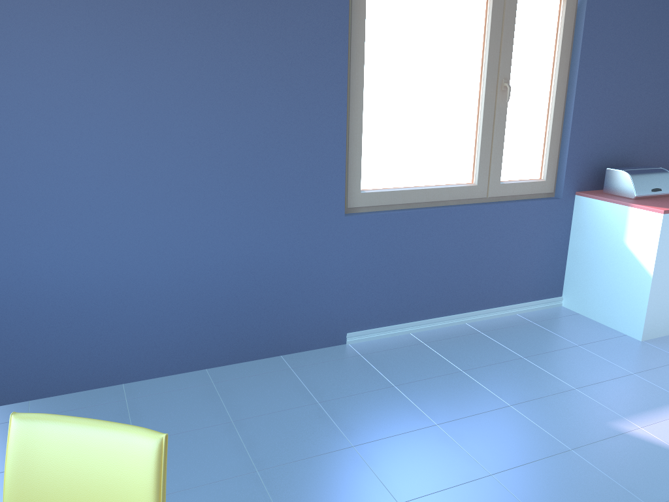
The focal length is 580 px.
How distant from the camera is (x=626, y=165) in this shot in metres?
3.70

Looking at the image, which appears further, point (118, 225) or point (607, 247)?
point (607, 247)

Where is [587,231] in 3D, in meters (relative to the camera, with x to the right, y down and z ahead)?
(1.54, -0.12, 3.53)

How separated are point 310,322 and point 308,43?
1.38 meters

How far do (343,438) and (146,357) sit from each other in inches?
40.9

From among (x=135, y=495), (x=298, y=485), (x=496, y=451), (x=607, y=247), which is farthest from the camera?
(x=607, y=247)

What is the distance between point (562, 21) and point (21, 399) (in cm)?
338

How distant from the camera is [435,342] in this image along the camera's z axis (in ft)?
10.5

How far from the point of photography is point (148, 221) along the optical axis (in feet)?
8.41

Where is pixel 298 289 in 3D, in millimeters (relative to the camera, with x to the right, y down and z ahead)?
(-185, 199, 2959)

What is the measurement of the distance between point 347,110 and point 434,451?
5.39ft

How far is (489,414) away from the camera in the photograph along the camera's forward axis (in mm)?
2503

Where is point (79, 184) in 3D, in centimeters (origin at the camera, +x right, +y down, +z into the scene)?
(-106, -28, 241)

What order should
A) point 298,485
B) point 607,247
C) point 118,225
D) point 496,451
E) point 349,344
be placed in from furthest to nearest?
point 607,247
point 349,344
point 118,225
point 496,451
point 298,485

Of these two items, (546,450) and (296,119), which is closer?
(546,450)

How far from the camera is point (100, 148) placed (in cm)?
241

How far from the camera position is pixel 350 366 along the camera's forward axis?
291cm

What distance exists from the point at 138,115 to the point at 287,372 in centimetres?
137

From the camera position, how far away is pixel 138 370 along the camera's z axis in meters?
2.72

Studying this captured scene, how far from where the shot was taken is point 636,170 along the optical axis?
3.43m

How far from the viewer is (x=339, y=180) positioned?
2897 millimetres

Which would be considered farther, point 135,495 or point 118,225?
point 118,225

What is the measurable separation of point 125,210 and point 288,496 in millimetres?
1367
